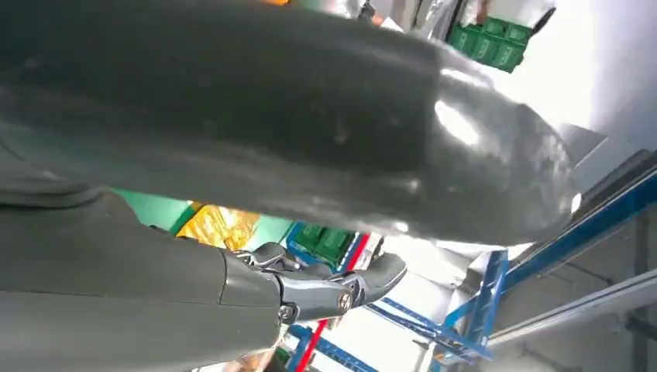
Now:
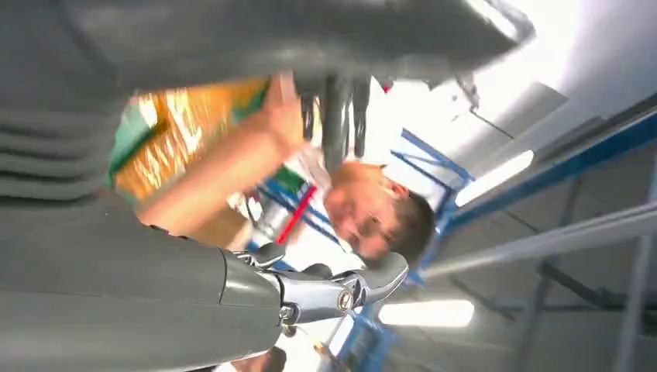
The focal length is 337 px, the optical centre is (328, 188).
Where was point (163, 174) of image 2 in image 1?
hidden
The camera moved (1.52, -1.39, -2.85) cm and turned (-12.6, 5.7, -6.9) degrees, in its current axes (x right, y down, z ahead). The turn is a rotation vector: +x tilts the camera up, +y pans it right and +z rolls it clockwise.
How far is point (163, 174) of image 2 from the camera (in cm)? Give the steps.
In image 1: hidden, so can't triangulate
Depth ≈ 59.4 cm
